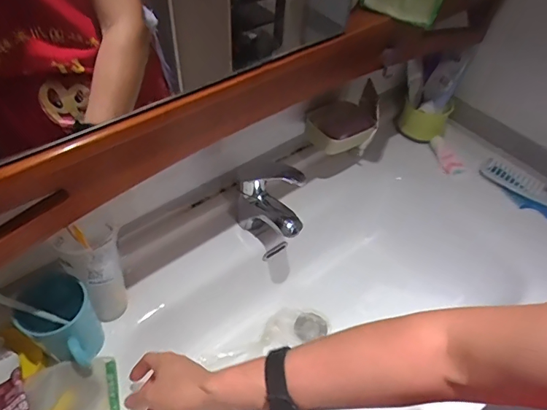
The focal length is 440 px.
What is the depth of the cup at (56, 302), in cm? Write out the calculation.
Opposite edges: (24, 289), (99, 352)
True size: about 12.3 cm
Size in the image = sqrt((99 - 24)^2 + (352 - 289)^2) = 98 px
Depth = focal length * true size / size in the image = 440 * 12.3 / 98 = 55.2 cm
